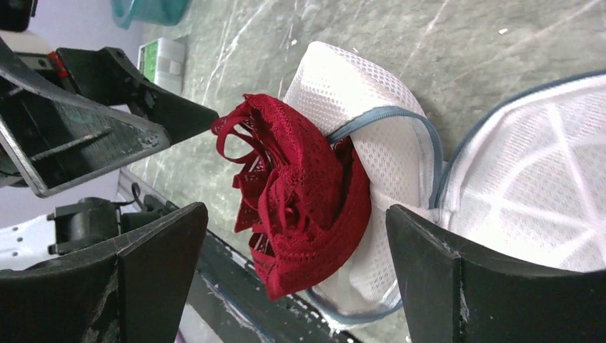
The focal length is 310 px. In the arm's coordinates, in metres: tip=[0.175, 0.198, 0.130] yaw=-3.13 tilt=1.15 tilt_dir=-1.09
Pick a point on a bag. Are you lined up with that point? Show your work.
Bag: at (514, 196)
Where the gripper would land if lowered vertically: (356, 206)
Offset right in the picture ~ 0.065 m
Offset up in the picture ~ 0.005 m
Picture right, in the arm's axes = (cos(yaw), sin(yaw)) = (cos(-3.13), sin(-3.13)) = (-1.000, -0.012)
Picture up, in the arm's axes = (-sin(yaw), cos(yaw)) = (0.012, -1.000)
Move = offset right * picture right + offset up * picture up = 0.065 * (-1.000, -0.012) + 0.005 * (0.012, -1.000) = (-0.065, -0.006) m
New position = tip + move = (0.175, 0.198) + (-0.065, -0.006) = (0.110, 0.192) m
Length of the move = sqrt((-0.065)**2 + (-0.006)**2) = 0.065 m
Lined up (within 0.02 m)? 0.065 >= 0.02, so no
